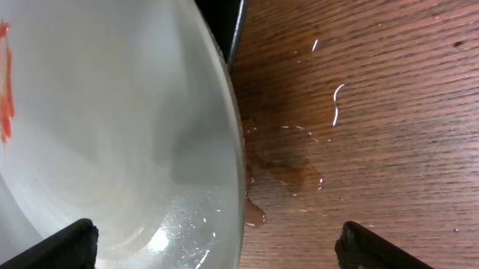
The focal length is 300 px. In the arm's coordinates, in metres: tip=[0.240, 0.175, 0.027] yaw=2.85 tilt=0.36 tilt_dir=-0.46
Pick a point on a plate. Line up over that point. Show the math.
Plate: at (84, 123)
Going straight down, the gripper lands at: (246, 179)
Gap right in the image ≈ -0.072 m
Gap up in the image ≈ 0.020 m
Image right, in the arm's axes = (cos(yaw), sin(yaw)) = (cos(2.85), sin(2.85)) = (-0.958, 0.287)
Image up, in the arm's axes = (-sin(yaw), cos(yaw)) = (-0.287, -0.958)
Move = gap right × image right + gap up × image up = -0.072 × (-0.958, 0.287) + 0.020 × (-0.287, -0.958) = (0.063, -0.040) m
New position = tip + move = (0.240, 0.175) + (0.063, -0.040) = (0.303, 0.135) m
Distance to move = √(0.063² + (-0.040)²) = 0.075 m
Lined up already (within 0.02 m)? 0.075 ≥ 0.02, so no
